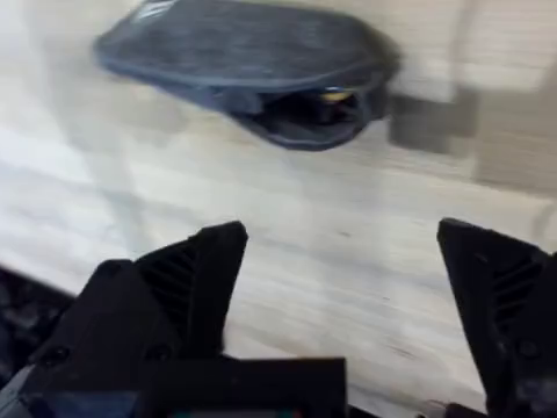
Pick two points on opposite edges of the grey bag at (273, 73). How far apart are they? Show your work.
True size ≈ 22.4 cm
Endpoints: (96, 47), (386, 91)
Size in pixels = sqrt((386 - 96)^2 + (91 - 47)^2) = 293 px
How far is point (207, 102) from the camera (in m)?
0.30
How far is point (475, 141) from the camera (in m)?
0.32
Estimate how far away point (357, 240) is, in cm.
40.5
